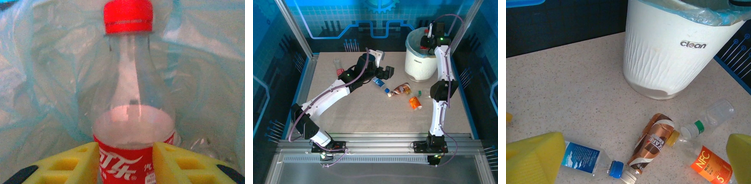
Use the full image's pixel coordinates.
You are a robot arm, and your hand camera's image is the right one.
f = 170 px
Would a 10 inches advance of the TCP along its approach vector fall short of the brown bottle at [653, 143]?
no

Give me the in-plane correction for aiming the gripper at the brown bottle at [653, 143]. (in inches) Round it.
1 to the right, 8 down

